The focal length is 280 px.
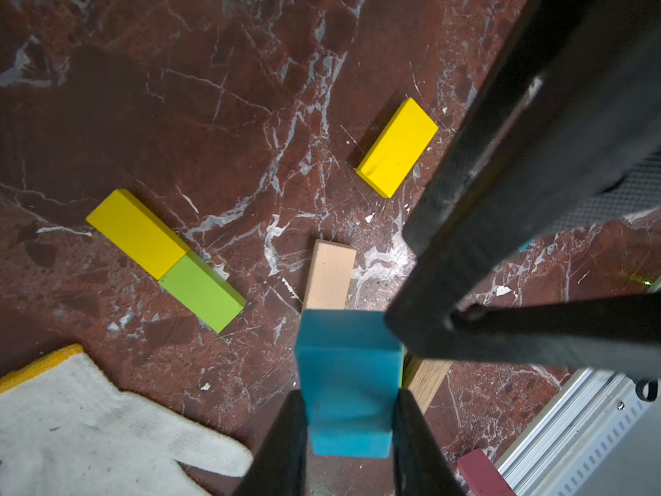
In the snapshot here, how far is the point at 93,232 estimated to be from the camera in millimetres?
185

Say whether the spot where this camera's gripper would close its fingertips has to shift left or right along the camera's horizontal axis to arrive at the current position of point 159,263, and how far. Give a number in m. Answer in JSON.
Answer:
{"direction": "left", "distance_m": 0.113}

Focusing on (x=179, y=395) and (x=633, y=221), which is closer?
(x=179, y=395)

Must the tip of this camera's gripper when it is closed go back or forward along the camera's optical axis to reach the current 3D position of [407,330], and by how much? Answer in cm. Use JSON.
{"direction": "back", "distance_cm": 3.1}

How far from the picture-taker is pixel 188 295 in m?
0.189

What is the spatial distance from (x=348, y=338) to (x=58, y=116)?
0.684ft

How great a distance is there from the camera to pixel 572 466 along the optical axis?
0.314m

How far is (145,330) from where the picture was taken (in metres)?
0.201

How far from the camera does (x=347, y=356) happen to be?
0.074m

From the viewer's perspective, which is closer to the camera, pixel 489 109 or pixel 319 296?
pixel 489 109

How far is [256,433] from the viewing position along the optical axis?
0.757ft

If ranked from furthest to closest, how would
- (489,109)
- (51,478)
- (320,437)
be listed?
(51,478) > (320,437) > (489,109)

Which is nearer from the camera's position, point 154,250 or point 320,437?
point 320,437

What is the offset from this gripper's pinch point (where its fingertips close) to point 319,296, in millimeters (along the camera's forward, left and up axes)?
(109, 14, 17)

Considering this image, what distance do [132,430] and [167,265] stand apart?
0.112 metres

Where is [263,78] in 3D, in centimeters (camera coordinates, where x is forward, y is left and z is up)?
(18.6, 4.3, 10.4)

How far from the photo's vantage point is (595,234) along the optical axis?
26.2 centimetres

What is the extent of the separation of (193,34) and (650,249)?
1.535ft

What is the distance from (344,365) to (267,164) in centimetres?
15.4

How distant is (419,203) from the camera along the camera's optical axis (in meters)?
0.094

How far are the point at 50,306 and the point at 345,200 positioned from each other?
200 millimetres

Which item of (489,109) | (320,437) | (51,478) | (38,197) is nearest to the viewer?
(489,109)

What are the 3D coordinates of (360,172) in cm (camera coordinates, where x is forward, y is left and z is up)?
(19.8, -2.2, 5.1)

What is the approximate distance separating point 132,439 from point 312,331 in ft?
0.679

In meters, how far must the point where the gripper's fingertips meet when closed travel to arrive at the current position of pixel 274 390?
0.152

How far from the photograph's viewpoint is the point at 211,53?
0.584 feet

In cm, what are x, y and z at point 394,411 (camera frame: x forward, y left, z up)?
(8.9, -2.1, -4.9)
